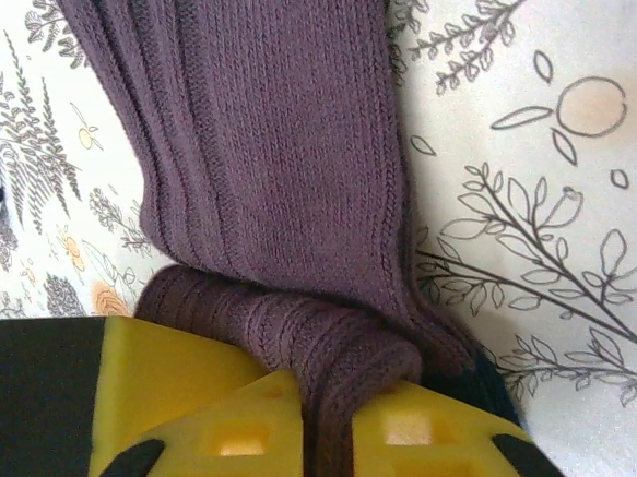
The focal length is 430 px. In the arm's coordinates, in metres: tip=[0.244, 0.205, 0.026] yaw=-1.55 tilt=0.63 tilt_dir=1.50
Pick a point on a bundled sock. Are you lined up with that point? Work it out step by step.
Bundled sock: at (244, 73)
Where the gripper would land if lowered vertically: (370, 344)
Gap right in the picture ≈ -0.026 m
Gap up in the picture ≈ 0.065 m
Picture right, in the arm's axes = (cos(yaw), sin(yaw)) = (cos(-1.55), sin(-1.55)) = (0.021, -1.000)
Picture up, in the arm's axes = (-sin(yaw), cos(yaw)) = (1.000, 0.021)
Move = gap right × picture right + gap up × picture up = -0.026 × (0.021, -1.000) + 0.065 × (1.000, 0.021) = (0.064, 0.027) m
New position = tip + move = (0.244, 0.205) + (0.064, 0.027) = (0.308, 0.232) m
Distance to move = √(0.064² + 0.027²) = 0.069 m
Lined up (within 0.02 m)? 0.069 ≥ 0.02, so no
